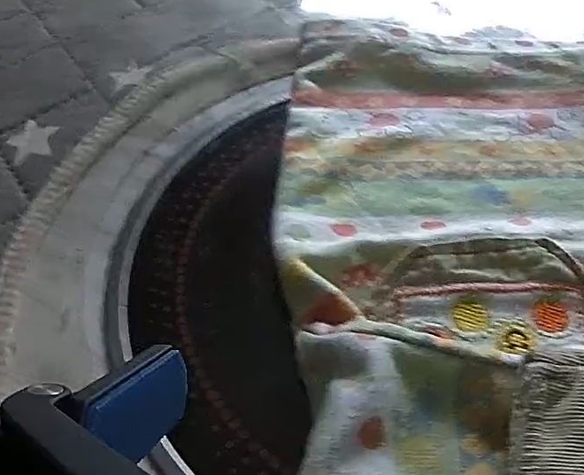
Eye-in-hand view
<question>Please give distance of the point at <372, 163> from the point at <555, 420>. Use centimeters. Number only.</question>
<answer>13.4</answer>
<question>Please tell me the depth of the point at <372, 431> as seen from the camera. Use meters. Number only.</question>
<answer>0.177</answer>
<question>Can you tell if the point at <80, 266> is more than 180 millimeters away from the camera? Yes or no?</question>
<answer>Yes.</answer>
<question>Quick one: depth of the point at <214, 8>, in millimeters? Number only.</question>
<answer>356</answer>
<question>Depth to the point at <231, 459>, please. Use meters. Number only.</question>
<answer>0.189</answer>
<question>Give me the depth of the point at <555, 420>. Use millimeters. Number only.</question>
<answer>174</answer>
